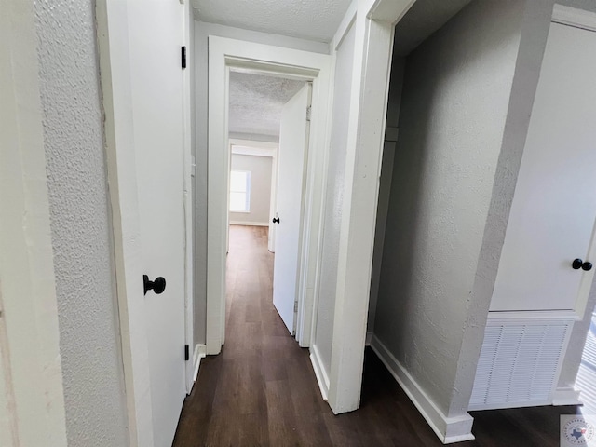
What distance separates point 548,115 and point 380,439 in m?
1.82

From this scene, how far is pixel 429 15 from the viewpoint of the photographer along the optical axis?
1354mm

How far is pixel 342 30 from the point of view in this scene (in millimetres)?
1461

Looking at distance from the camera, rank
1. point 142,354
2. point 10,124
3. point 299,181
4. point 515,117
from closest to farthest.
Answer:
1. point 10,124
2. point 142,354
3. point 515,117
4. point 299,181

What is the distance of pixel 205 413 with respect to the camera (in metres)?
1.36

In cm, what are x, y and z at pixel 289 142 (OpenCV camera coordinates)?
(-8, -75, 227)

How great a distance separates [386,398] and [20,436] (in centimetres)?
174

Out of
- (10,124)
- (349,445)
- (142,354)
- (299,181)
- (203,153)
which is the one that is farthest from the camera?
(299,181)

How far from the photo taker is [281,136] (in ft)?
8.29

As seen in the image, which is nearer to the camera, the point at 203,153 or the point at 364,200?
the point at 364,200

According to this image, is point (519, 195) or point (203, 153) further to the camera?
point (203, 153)

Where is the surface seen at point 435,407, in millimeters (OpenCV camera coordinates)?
(750, 1004, 1356)

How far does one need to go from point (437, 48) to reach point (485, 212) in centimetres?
106

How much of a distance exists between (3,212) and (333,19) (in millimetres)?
1757

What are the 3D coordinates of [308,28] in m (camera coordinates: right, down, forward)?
(0.07, -1.22, 1.55)

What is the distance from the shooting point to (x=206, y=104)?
1600 mm

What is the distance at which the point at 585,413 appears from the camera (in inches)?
57.9

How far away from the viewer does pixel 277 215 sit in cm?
266

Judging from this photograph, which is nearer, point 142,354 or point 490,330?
point 142,354

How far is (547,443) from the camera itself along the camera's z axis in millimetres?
1285

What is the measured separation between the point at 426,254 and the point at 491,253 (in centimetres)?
38

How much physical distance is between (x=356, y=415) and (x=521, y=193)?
4.90ft

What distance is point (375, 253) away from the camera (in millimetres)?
2033
